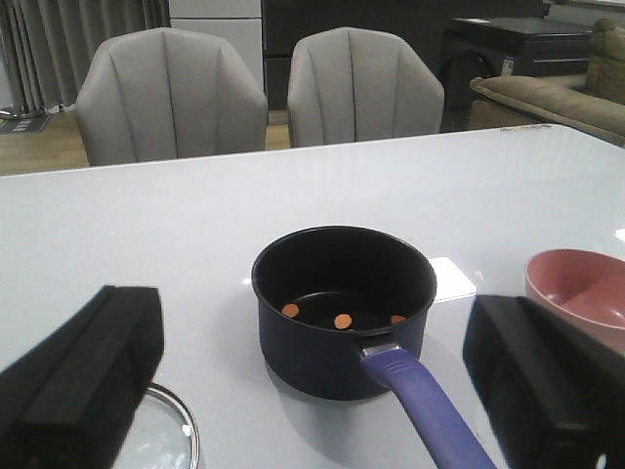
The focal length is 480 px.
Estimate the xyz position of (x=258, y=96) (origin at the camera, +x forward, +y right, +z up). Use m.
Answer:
(1.311, -0.150, 0.319)

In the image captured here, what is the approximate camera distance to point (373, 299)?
523 mm

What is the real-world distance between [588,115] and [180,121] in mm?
1264

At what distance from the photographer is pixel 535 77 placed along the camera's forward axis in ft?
6.100

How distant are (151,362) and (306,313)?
424 mm

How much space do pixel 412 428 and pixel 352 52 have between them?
1246mm

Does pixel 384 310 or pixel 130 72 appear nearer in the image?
pixel 384 310

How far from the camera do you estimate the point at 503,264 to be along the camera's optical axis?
2.020ft

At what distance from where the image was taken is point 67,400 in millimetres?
75

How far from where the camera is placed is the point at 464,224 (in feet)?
2.331

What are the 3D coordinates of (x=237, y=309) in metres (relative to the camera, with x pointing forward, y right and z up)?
(0.527, -0.083, -0.106)

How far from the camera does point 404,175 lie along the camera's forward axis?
0.868 meters

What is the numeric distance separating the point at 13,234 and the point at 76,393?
2.288 ft

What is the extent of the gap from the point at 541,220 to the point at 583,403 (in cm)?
71.7

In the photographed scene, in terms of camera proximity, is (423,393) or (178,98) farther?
(178,98)

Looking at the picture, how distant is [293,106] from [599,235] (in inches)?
32.91

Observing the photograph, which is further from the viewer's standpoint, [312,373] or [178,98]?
[178,98]

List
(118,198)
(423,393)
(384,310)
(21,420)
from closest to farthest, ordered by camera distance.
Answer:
(21,420), (423,393), (384,310), (118,198)

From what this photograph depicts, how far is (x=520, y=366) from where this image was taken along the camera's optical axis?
3.35 inches

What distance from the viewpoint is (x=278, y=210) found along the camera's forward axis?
742 mm

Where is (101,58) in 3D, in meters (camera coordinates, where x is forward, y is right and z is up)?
(1.257, -0.553, 0.403)

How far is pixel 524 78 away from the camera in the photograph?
72.84 inches

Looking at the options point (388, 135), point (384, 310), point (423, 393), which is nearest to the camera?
point (423, 393)
